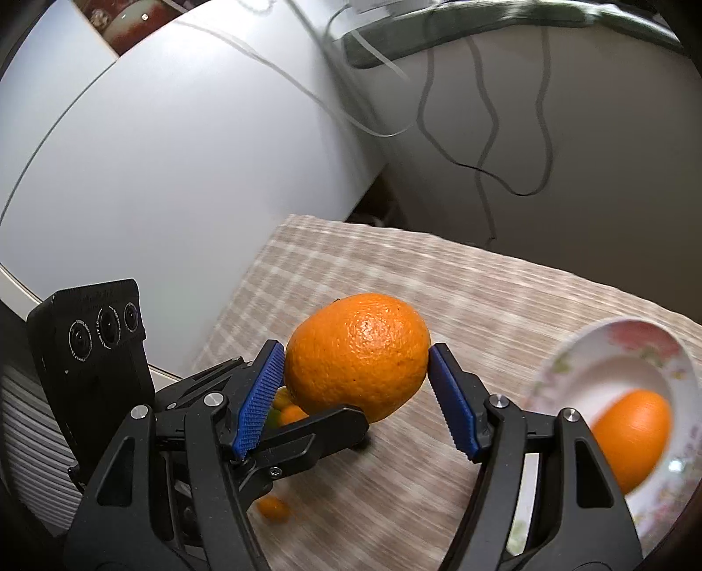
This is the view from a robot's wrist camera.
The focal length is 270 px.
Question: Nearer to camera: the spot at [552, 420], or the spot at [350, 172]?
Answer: The spot at [552, 420] is nearer the lens.

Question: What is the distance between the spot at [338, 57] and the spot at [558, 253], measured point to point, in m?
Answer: Somewhere around 0.618 m.

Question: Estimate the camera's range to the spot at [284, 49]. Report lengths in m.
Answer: It's roughly 0.335 m from the lens.

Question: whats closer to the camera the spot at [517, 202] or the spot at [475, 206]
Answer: The spot at [517, 202] is the nearer one.

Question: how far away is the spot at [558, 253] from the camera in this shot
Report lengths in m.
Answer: It's roughly 0.479 m from the lens.

